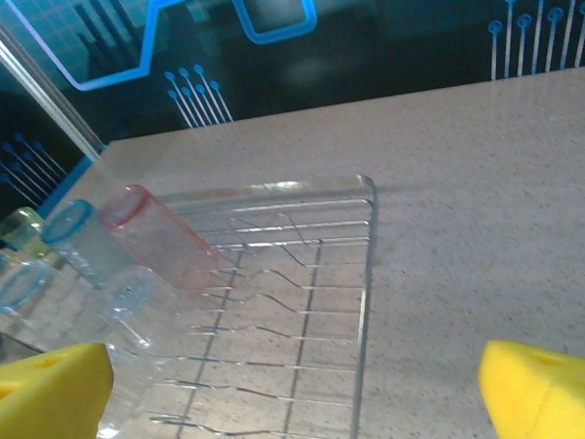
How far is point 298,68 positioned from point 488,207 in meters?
0.42

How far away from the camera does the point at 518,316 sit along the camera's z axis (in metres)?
0.36

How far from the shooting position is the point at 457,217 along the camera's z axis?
0.46m

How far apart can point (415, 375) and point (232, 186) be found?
0.42 meters

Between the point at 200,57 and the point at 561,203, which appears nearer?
the point at 561,203

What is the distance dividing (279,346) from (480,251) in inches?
9.62

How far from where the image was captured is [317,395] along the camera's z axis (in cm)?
37.1

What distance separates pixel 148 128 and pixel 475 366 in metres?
0.84

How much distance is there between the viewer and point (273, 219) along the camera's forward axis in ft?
1.84

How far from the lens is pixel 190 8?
65.5 cm

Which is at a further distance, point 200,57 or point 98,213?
point 200,57

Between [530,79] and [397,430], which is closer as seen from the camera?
[397,430]

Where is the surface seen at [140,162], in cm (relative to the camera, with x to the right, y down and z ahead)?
(-33.6, -12.5, 83.2)

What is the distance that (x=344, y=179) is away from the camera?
570 mm

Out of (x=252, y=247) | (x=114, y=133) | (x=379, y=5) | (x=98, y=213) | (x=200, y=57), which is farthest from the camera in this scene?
(x=114, y=133)

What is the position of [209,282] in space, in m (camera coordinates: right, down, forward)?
(-0.115, 0.087, 0.520)

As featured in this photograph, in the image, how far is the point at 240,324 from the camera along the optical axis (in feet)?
1.50

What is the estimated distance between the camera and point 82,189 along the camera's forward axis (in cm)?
84.3

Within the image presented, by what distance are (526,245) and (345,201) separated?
0.743 ft

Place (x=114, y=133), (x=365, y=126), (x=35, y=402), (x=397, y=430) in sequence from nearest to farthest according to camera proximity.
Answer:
(x=35, y=402), (x=397, y=430), (x=365, y=126), (x=114, y=133)

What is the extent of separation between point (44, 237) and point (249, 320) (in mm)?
255

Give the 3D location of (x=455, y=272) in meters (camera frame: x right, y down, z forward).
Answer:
(0.177, 0.057, 0.410)

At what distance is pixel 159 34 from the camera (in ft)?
2.33
